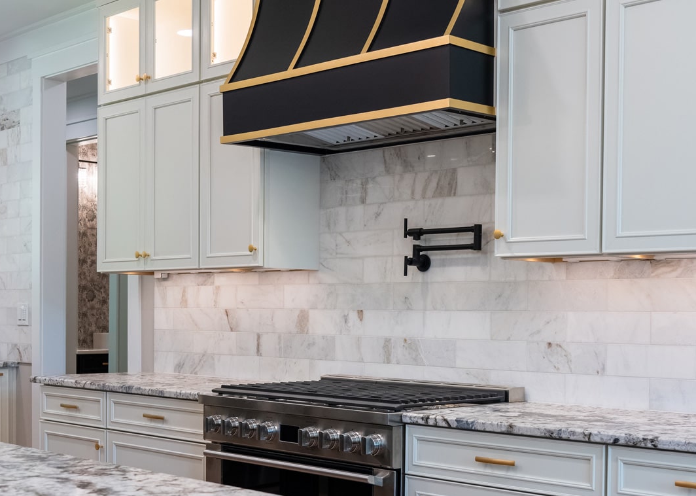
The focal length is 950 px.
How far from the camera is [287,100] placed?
3.54 meters

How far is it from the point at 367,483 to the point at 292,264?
1.29 metres

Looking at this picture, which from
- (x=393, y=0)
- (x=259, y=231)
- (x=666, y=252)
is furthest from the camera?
(x=259, y=231)

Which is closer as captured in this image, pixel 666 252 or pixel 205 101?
pixel 666 252

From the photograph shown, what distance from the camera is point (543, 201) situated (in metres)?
3.04

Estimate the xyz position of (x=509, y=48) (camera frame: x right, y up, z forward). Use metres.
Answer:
(0.53, 0.66, 3.15)

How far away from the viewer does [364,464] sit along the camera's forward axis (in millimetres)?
3044

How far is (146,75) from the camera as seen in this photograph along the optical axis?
4.48 meters

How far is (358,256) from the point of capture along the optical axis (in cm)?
403

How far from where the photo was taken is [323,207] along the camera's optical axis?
4196 mm

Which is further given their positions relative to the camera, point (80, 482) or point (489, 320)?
point (489, 320)

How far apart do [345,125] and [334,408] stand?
99cm

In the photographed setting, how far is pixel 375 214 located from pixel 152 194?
1143mm

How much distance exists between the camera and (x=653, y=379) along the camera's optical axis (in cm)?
309

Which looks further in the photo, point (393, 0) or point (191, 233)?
point (191, 233)

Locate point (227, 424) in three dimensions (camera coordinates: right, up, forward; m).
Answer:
(-0.44, -0.65, 3.51)

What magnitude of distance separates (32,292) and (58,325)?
260 millimetres

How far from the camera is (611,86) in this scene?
2.89m

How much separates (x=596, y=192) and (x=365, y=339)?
138 cm

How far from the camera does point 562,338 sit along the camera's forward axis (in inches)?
131

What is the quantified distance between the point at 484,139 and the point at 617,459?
1.45 m

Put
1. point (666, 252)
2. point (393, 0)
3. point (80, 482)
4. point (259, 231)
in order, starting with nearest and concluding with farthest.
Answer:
point (80, 482)
point (666, 252)
point (393, 0)
point (259, 231)

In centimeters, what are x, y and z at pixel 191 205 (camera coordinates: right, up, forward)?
(-70, 19, 426)
